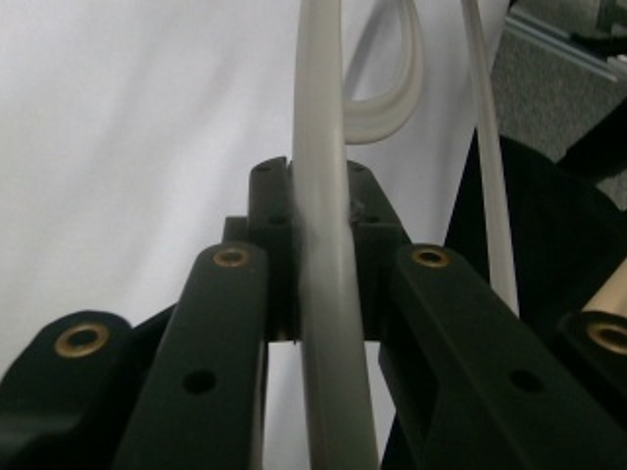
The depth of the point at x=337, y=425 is 7.4 centimetres.
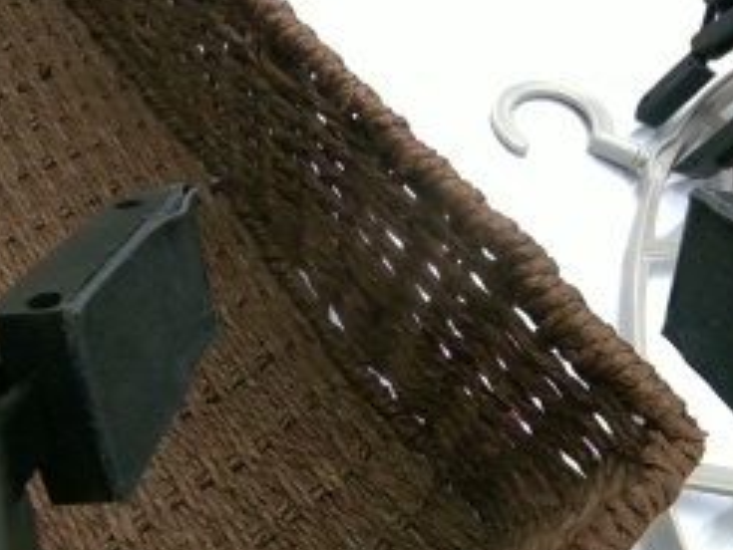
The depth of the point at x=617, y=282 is 28.9 centimetres.
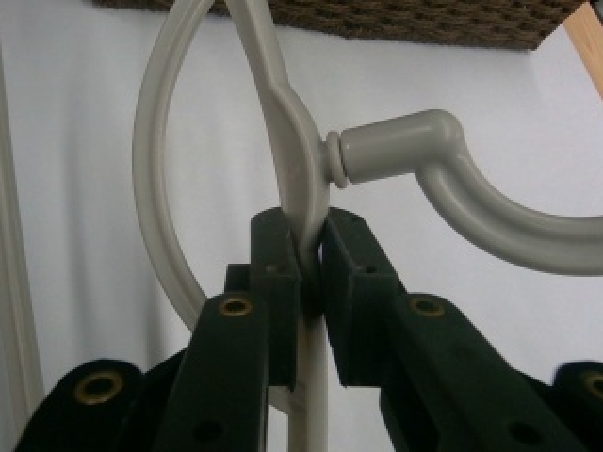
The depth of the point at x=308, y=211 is 9.2 centimetres.
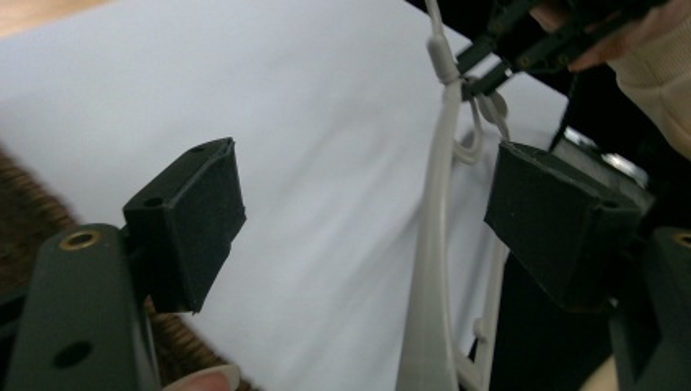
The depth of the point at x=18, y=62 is 31.7 centimetres.
